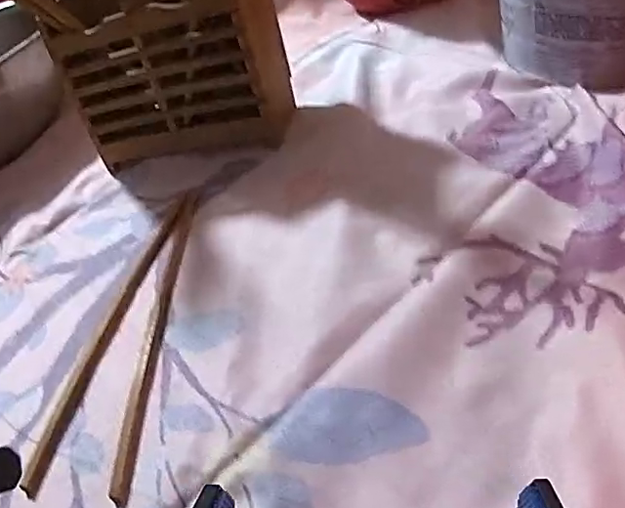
Find which of the point at <276, 120> and the point at <310, 471> lies farther from the camera.
=> The point at <276, 120>
I need to know which is nearer the camera, the point at <412, 238> or the point at <595, 415>.
=> The point at <595, 415>
Which is closer to the camera if you compare the point at <607, 326> and the point at <41, 234>?
=> The point at <607, 326>
Depth reading at the point at <540, 80>?
=> Roughly 0.402 metres
Distance, the point at <540, 80> to the point at <412, 238>?
=> Roughly 0.187 metres
